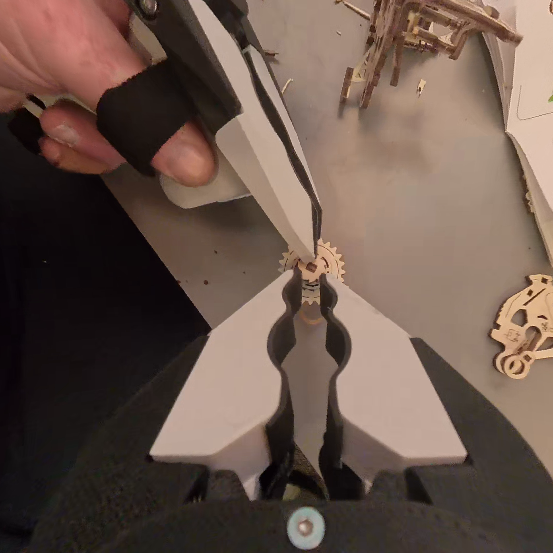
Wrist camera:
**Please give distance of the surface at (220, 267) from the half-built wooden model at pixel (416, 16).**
roughly 16.6 cm

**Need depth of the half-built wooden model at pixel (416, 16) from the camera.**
roughly 17.0 cm

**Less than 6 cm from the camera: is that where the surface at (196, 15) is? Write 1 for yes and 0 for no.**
0

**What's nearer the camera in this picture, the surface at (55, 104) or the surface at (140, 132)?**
the surface at (140, 132)

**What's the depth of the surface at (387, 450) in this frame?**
roughly 5.9 cm

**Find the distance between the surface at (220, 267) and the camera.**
roughly 19.9 cm

